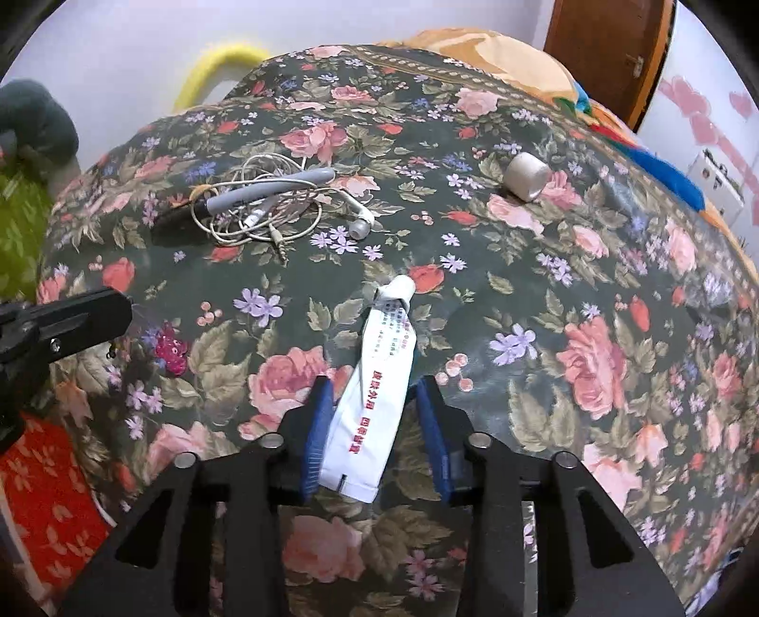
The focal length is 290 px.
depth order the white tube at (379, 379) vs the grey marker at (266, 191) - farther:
grey marker
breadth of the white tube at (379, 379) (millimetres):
25
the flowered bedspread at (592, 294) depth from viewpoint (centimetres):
15.4
